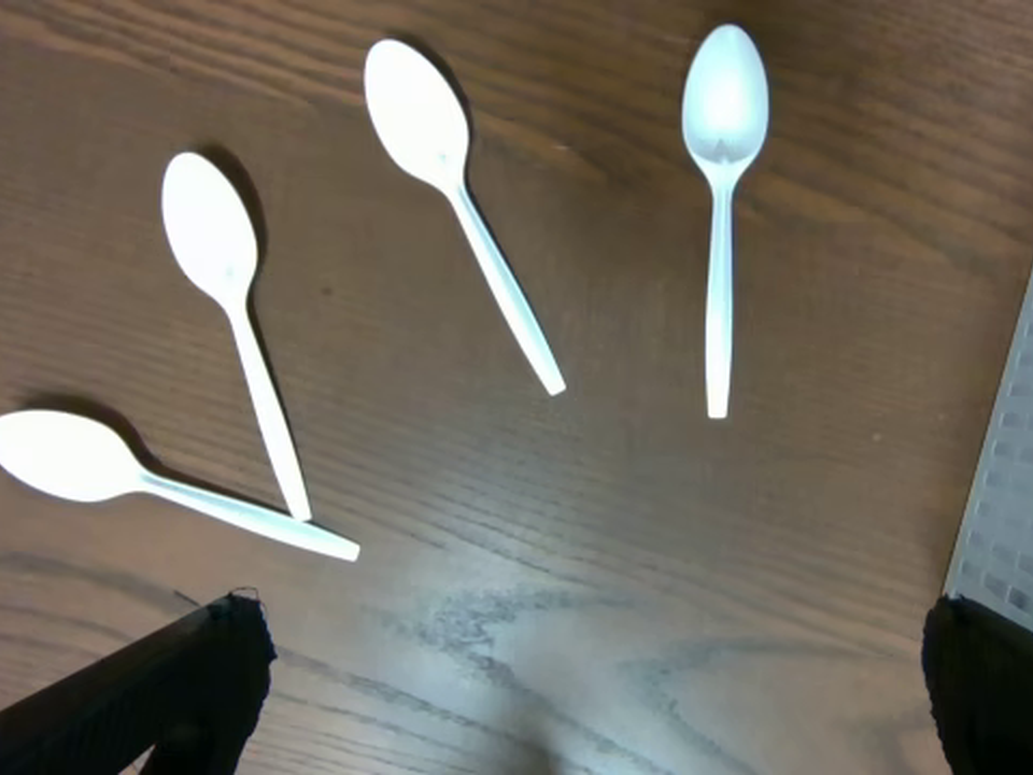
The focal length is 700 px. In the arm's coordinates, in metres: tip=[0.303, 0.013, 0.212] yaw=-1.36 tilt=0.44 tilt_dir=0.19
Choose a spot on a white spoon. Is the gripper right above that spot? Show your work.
White spoon: at (207, 224)
Where the gripper would land: (582, 456)
Offset right in the image ≈ -0.166 m
Offset up in the image ≈ 0.101 m
Image right, in the arm's axes = (cos(yaw), sin(yaw)) = (cos(-1.36), sin(-1.36)) = (0.209, -0.978)
Image up, in the arm's axes = (-sin(yaw), cos(yaw)) = (0.978, 0.209)
Move = offset right × image right + offset up × image up = -0.166 × (0.209, -0.978) + 0.101 × (0.978, 0.209) = (0.064, 0.183) m
Goal = tip + move = (0.303, 0.013) + (0.064, 0.183) = (0.367, 0.196) m
Distance to move = √(0.064² + 0.183²) = 0.194 m
Lined up (within 0.02 m)? 0.194 ≥ 0.02, so no
